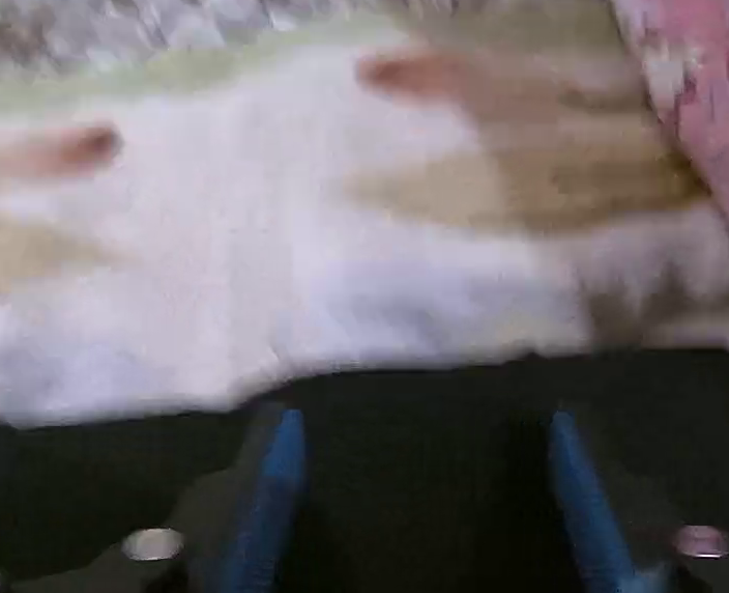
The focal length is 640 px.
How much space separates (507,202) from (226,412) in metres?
0.135

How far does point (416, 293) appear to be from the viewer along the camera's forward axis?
19.0cm

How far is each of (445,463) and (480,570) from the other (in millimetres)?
25

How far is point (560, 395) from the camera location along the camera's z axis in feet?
0.449

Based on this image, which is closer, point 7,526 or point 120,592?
point 120,592

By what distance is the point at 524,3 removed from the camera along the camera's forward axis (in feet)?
1.201

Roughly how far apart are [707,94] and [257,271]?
0.617 ft

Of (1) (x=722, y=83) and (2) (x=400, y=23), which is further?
(2) (x=400, y=23)

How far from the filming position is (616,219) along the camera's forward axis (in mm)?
228

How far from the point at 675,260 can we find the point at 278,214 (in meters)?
0.143

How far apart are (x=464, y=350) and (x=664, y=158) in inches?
5.86

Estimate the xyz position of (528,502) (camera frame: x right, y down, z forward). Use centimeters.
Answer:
(3.3, 4.2, 12.2)

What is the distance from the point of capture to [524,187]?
24.3 cm

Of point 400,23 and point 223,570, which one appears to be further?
point 400,23

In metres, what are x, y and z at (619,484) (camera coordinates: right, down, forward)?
(0.040, 0.030, 0.092)

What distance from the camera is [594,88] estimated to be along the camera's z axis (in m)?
0.291

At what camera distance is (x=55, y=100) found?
12.92 inches

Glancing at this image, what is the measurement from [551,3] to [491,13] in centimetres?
4.3

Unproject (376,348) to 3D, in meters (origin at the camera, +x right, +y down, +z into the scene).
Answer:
(0.003, 0.014, 0.174)

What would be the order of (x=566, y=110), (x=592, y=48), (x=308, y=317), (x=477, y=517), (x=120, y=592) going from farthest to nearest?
1. (x=592, y=48)
2. (x=566, y=110)
3. (x=308, y=317)
4. (x=477, y=517)
5. (x=120, y=592)

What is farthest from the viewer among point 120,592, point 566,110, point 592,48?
point 592,48

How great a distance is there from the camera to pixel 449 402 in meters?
0.141

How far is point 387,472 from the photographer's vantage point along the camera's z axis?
132mm
